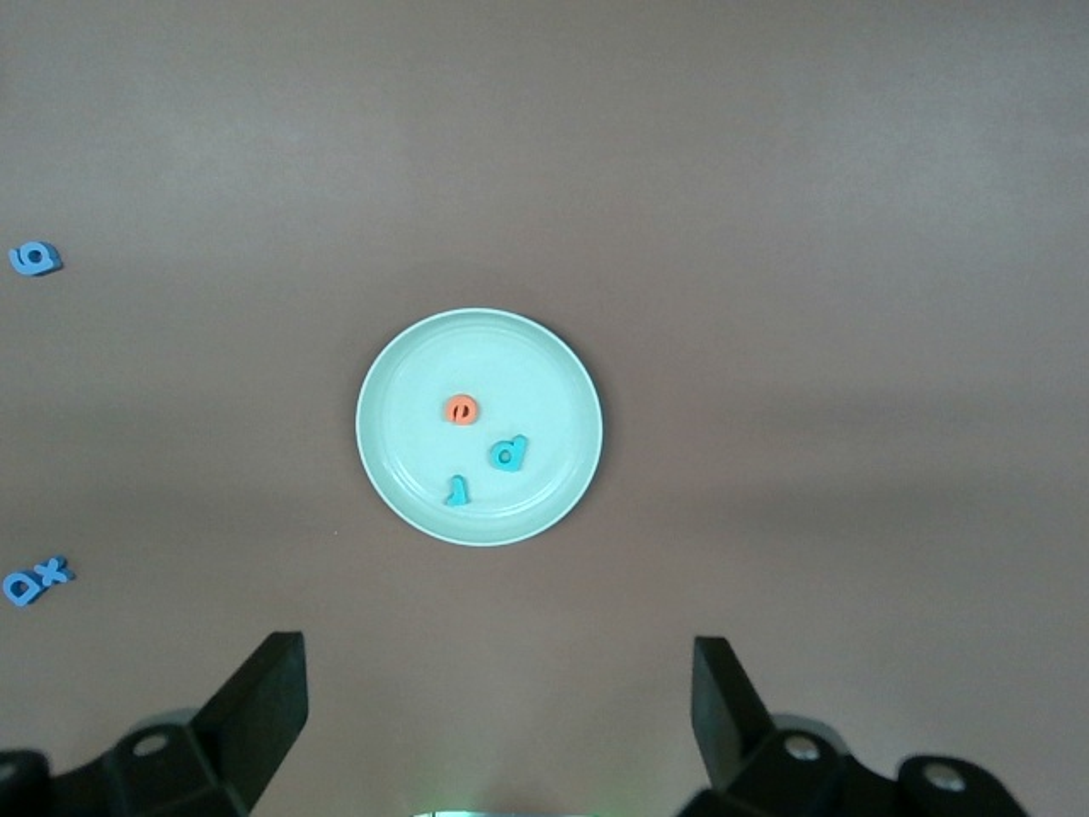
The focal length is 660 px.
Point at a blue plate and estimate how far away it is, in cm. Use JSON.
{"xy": [494, 480], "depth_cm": 56.2}
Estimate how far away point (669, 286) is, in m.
0.525
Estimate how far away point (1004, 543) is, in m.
0.564
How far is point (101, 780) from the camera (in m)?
0.099
